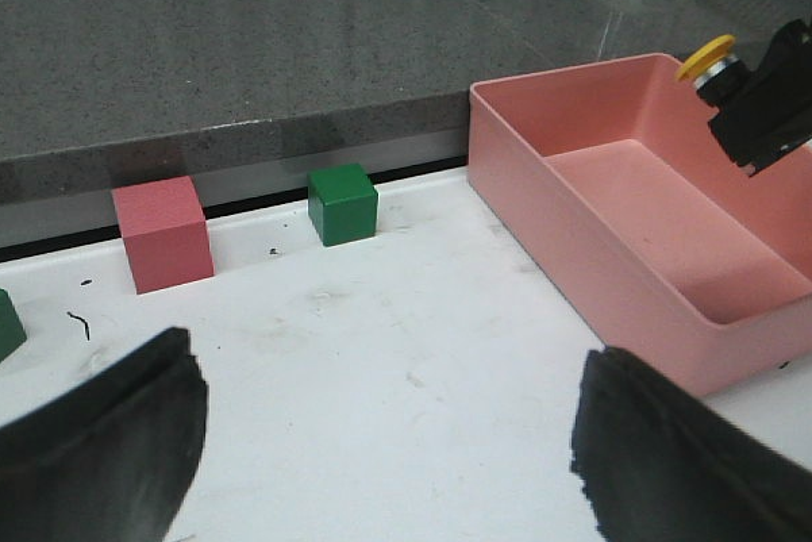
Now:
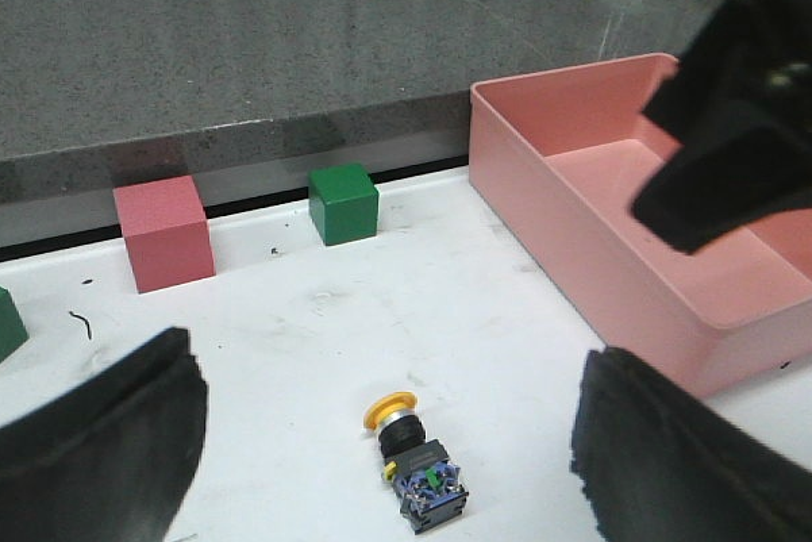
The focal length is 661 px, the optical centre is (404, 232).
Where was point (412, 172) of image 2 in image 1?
[412, 172]
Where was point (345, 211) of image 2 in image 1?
[344, 211]
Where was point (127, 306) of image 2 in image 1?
[126, 306]
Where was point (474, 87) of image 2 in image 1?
[473, 87]
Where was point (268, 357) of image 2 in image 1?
[267, 358]
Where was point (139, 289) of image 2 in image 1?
[138, 290]
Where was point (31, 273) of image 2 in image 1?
[30, 274]
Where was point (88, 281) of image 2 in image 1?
[87, 282]
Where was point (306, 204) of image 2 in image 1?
[305, 205]
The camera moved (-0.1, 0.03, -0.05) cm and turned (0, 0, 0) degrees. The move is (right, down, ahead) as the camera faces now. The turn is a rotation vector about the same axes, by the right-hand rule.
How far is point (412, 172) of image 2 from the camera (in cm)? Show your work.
Same point in image 1: (412, 172)
Lens distortion: small
Corrected for the turn = (412, 172) rotated by (0, 0, 0) degrees = (412, 172)
Shift in x = 412 - 412 = 0 px, too small to triangulate
Depth ≈ 66.7 cm
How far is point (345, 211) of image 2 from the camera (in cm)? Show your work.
Same point in image 1: (344, 211)
Lens distortion: small
Corrected for the turn = (344, 211) rotated by (0, 0, 0) degrees = (344, 211)
Shift in x = 344 - 345 = -1 px, too small to triangulate
Depth ≈ 55.6 cm
